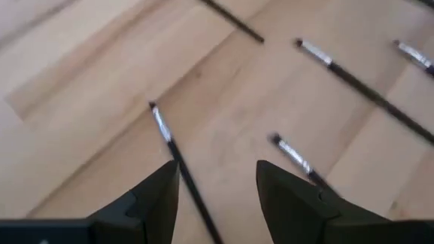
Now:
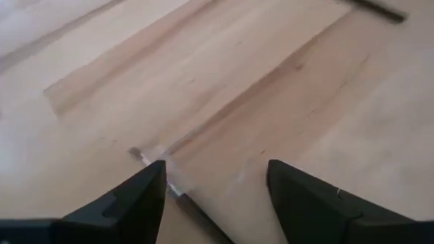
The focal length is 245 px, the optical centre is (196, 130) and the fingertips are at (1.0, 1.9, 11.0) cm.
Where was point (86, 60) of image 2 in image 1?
[38, 68]
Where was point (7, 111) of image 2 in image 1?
out of view
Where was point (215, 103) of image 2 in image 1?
[142, 105]
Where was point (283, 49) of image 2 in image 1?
[189, 61]
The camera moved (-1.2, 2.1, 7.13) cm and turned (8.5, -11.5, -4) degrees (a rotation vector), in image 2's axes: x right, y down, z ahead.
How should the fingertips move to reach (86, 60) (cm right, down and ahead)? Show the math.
In image 1: (38, 68)
Lens distortion: small
With the camera's turn undone = (38, 68) rotated by (-8.5, 11.5, 4) degrees = (106, 102)
Disparity in y = 102 - 60 = 42 px
Pixels from centre = 102 - 130 = -28 px
Depth = (focal length * move down - pixels from centre * move ahead) / disparity = (245 * 2.1 - (-28) * 7.13) / 42 = (514.5 - (-199.64)) / 42 = 714.14 / 42 = 17.0 cm
Right of the camera ≈ -7.8 cm
Down from the camera ≈ -4.9 cm
From the fingertips = (right, down, depth) - fingertips = (-7.8, -4.9, 17.0) - (1.0, 1.9, 11.0) = (-8.8, -6.8, 6.0) cm
Between the fingers? no
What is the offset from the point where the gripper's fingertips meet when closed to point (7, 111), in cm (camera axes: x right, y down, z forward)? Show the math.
In image 1: out of view, so can't triangulate
Depth ≈ 14.8 cm
Right of the camera ≈ -11.6 cm
Down from the camera ≈ -1.1 cm
From the fingertips = (right, down, depth) - fingertips = (-11.6, -1.1, 14.8) - (1.0, 1.9, 11.0) = (-12.6, -3.0, 3.8) cm
Between the fingers? no
